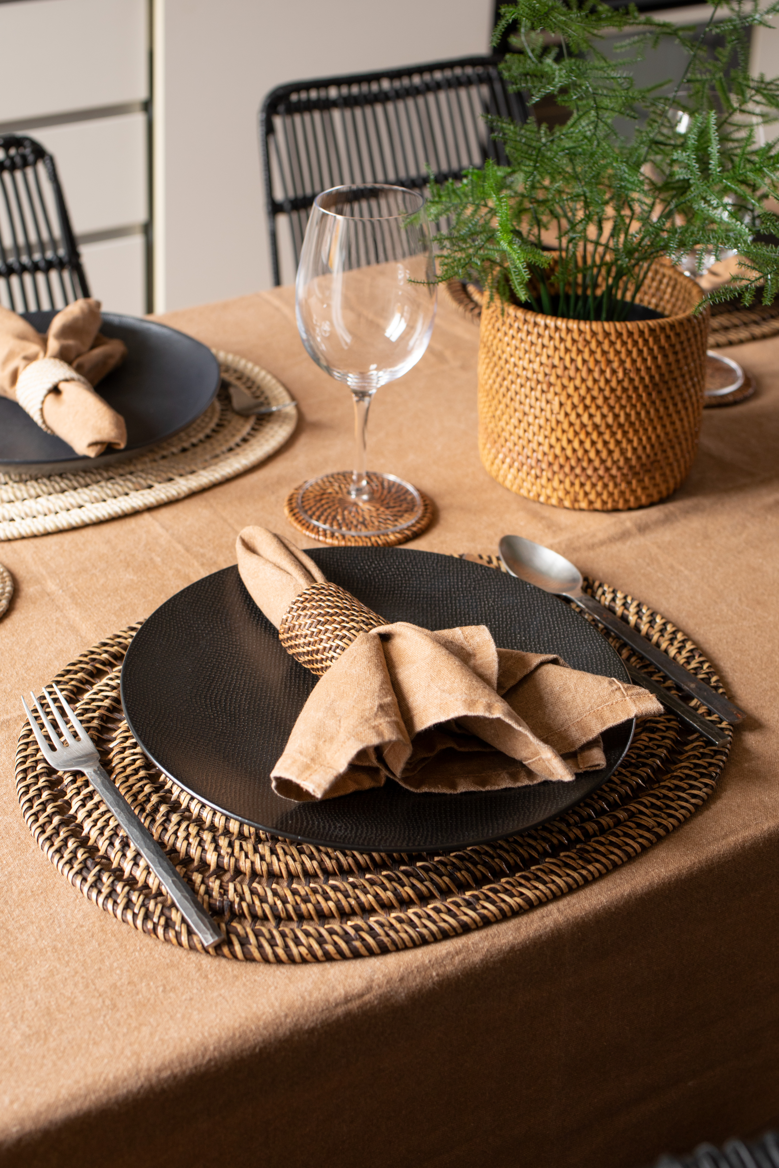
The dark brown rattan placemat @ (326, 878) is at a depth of 0.75 meters.
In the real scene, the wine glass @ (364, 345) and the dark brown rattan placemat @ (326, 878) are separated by 0.37 meters, point to point.
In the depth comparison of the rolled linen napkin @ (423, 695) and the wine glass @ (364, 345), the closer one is the rolled linen napkin.
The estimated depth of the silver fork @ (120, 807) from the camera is 0.77 meters.
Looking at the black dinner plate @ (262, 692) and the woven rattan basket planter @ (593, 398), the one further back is the woven rattan basket planter.
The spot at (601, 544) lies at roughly 1.05 meters from the camera.
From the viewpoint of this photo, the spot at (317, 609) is 0.85 meters away.
